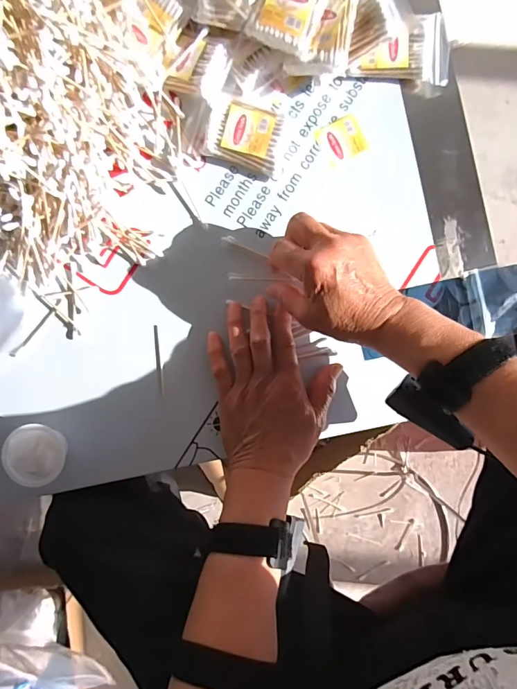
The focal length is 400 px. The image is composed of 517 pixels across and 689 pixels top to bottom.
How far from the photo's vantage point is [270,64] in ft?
1.240

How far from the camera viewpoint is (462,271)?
1.278ft

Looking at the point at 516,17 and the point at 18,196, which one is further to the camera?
the point at 516,17

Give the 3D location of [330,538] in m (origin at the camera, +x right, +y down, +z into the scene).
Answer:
(0.148, 0.399, 0.830)

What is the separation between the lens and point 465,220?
39.0 centimetres

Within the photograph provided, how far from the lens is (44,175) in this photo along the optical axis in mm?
348

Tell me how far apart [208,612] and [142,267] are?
294 mm

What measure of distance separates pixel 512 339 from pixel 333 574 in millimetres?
656

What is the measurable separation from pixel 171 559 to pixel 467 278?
40.0 cm

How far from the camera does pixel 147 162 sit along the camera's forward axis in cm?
38.4

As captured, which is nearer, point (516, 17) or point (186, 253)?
point (186, 253)

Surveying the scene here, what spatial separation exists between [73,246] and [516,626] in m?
0.499

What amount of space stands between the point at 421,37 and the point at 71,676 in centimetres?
111.1

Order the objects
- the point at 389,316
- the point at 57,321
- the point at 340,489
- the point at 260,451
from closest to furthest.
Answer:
the point at 389,316 < the point at 260,451 < the point at 57,321 < the point at 340,489

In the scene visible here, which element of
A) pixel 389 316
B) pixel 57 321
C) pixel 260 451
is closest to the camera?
pixel 389 316

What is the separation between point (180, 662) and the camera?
365mm

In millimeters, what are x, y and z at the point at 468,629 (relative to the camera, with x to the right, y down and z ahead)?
(174, 236, 334)

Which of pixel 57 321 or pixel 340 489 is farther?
pixel 340 489

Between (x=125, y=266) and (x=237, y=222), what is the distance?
0.116m

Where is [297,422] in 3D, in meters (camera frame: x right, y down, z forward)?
(0.034, 0.068, 0.352)

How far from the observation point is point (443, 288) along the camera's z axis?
1.282 ft

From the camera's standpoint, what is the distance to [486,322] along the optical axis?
38.3 cm

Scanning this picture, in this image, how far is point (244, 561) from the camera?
0.305 m
